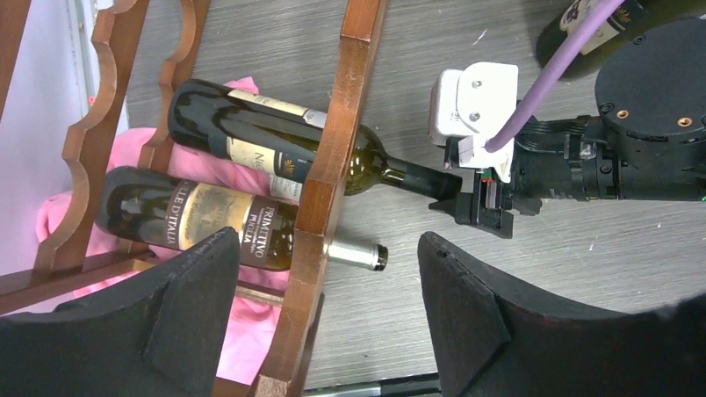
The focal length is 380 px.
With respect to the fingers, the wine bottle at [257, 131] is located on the left.
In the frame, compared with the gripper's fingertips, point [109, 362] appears lower.
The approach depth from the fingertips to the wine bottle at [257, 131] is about 18.9 centimeters.
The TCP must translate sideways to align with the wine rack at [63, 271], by 21.5 centimeters left.
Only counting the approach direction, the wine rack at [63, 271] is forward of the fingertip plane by 6.1 centimeters.
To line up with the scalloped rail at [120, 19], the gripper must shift left.
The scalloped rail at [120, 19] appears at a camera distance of 30.6 centimeters.
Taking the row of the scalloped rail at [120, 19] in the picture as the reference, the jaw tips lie below it.
